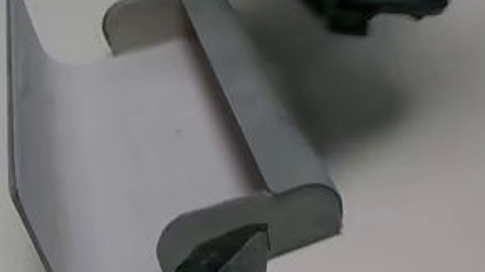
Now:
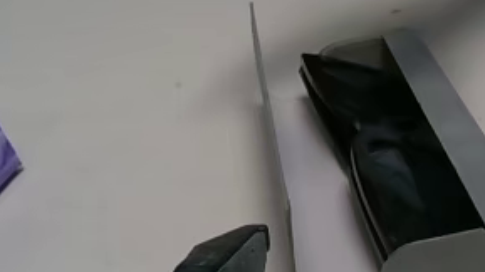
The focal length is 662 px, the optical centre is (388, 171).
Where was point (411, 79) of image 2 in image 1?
[203, 34]
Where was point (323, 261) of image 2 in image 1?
[105, 239]
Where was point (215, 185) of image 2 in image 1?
out of view
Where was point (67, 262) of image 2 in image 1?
out of view
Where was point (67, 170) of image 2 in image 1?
out of view
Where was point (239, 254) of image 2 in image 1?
on the gripper
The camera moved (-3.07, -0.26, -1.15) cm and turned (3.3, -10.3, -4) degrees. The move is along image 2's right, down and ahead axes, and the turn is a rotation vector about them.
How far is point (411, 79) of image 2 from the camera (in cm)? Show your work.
In image 1: (203, 34)
Lens distortion: small
Without the rotation = (203, 34) rotated by (-3.3, 10.3, 4) degrees = (336, 69)
Disparity in x = 336 − 411 = -75 px
Pixels from centre = 336 − 388 = -52 px
Depth = (focal length × move right − pixels from centre × move ahead) / disparity = (662 × (-3.07) − (-52) × (-1.15)) / (-75) = (-2032.34 − 59.8) / (-75) = -2092.14 / (-75) = 27.9 cm
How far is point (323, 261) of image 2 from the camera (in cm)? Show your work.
In image 1: (105, 239)
Lens distortion: small
Without the rotation = (105, 239) rotated by (-3.3, 10.3, 4) degrees = (231, 258)
Disparity in x = 231 − 323 = -92 px
Pixels from centre = 231 − 388 = -157 px
Depth = (focal length × move right − pixels from centre × move ahead) / disparity = (662 × (-3.07) − (-157) × (-1.15)) / (-92) = (-2032.34 − 180.55) / (-92) = -2212.89 / (-92) = 24.1 cm
